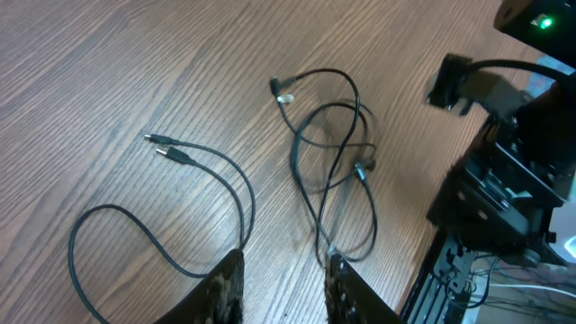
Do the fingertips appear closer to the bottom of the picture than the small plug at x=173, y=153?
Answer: Yes.
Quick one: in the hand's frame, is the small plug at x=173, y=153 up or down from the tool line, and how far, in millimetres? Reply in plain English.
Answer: The up/down move of the end effector in its own frame that lines it up with the small plug at x=173, y=153 is 79 mm down.
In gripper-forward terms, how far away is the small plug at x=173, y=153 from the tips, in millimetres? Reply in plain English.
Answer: In the gripper's forward direction, the gap from the tips to the small plug at x=173, y=153 measures 263 mm.
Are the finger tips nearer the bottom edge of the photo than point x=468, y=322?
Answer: No.
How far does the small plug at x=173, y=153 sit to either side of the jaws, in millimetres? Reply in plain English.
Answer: To be in line with the small plug at x=173, y=153, the fingertips should slide 145 mm to the left.
